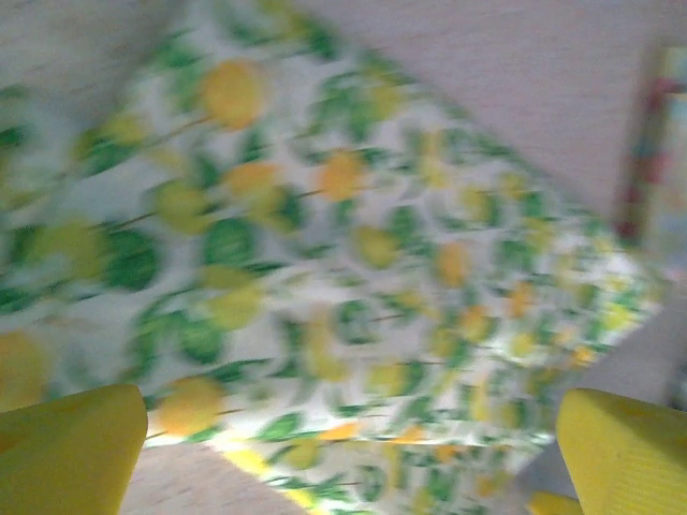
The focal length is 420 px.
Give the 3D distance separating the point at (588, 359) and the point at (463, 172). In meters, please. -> Roughly 0.20 meters in a straight line.
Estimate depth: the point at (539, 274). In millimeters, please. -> 254 millimeters or so.
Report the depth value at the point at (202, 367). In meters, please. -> That's 0.14 meters.
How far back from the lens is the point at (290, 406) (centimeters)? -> 16 centimeters.
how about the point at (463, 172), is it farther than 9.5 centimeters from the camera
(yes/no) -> yes
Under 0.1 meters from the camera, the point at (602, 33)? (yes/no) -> no
